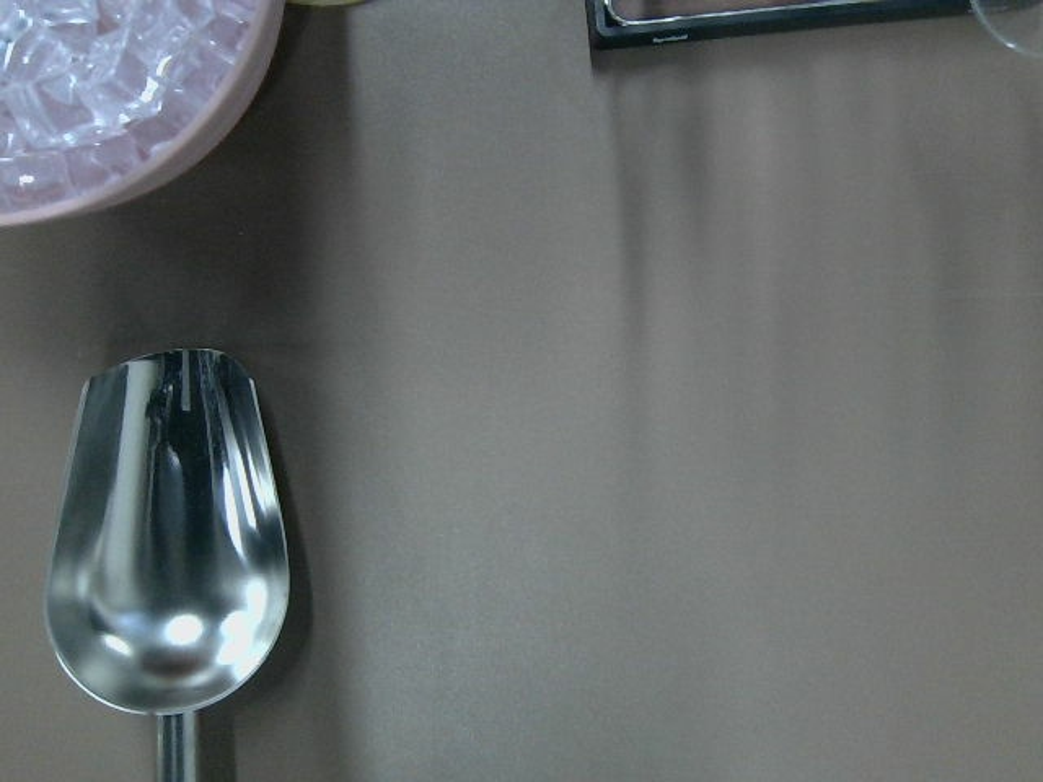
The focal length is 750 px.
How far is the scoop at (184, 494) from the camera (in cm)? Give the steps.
Physical size ≈ 14.9 cm
Endpoints: (146, 712), (210, 351)
Apparent size = √((210 − 146)² + (712 − 351)²) = 367 px
Depth = focal length × physical size / apparent size = 750 × 14.9 / 367 = 30.4 cm
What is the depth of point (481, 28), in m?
0.33
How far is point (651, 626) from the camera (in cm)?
36.1
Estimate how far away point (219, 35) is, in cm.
25.4
